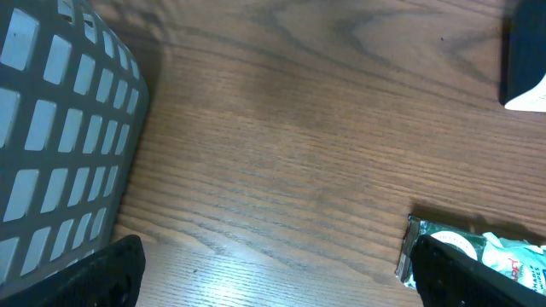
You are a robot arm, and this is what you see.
[request] Which one is deeper in the image, point (1, 195) or point (457, 115)? Answer in a sentence.
[reply] In this photo, of point (457, 115) and point (1, 195), the more distant one is point (457, 115).
[request] Give an estimate of the distance between point (369, 170) and point (462, 196). I need it in centimetres. Answer in a sentence.
[reply] Taking depth into account, point (369, 170) and point (462, 196) are 9.7 cm apart.
[request] How far off is point (369, 170) from whoever took this picture in centimetres? Answer in a sentence.
[reply] The camera sees point (369, 170) at a depth of 27.9 cm.
[request] Compute the depth of point (325, 242) in camera coordinates. I need it in centimetres. Answer in a sentence.
[reply] The estimated depth of point (325, 242) from the camera is 27.5 cm.
[request] Point (462, 196) is how far from the camera in centimetres? Answer in a sentence.
[reply] The distance between the camera and point (462, 196) comes out to 27.6 cm.
